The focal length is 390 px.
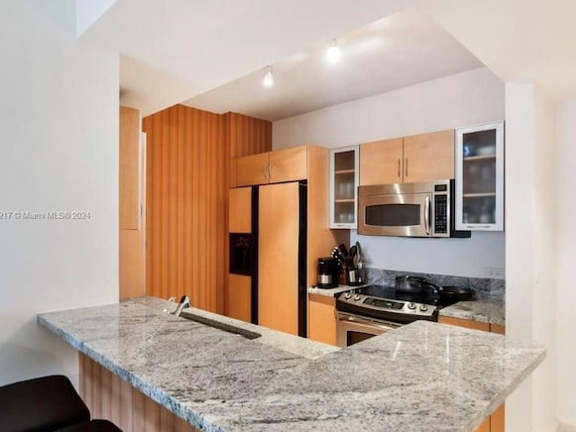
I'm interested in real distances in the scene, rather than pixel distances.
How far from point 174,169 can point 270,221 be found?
1021 millimetres

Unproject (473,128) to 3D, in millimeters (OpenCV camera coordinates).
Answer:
(1285, -609, 2682)

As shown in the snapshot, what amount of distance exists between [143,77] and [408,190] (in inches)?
78.1

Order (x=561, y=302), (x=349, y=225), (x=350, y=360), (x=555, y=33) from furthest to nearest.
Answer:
1. (x=349, y=225)
2. (x=561, y=302)
3. (x=555, y=33)
4. (x=350, y=360)

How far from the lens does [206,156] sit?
153 inches

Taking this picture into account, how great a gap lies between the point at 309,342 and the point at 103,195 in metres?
1.16

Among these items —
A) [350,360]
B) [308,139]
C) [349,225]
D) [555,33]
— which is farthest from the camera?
[308,139]

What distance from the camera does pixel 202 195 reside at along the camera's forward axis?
385 centimetres

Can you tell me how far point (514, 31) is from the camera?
1556 mm

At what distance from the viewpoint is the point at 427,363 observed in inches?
40.0

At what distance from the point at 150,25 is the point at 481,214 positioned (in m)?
2.31

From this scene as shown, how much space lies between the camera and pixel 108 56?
1.83m

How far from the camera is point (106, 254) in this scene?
5.95ft

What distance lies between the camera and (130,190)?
2.25m

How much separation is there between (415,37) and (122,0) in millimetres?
1748

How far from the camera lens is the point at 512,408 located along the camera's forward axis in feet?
6.92

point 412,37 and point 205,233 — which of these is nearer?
point 412,37

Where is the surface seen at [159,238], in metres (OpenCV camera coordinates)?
(-1.17, 0.20, 3.49)

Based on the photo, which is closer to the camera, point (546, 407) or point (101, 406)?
point (101, 406)

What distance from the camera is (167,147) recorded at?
140 inches

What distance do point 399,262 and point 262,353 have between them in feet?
8.18

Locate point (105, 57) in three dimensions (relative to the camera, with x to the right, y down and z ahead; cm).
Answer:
(-86, -75, 182)

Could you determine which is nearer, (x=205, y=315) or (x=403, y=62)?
(x=205, y=315)
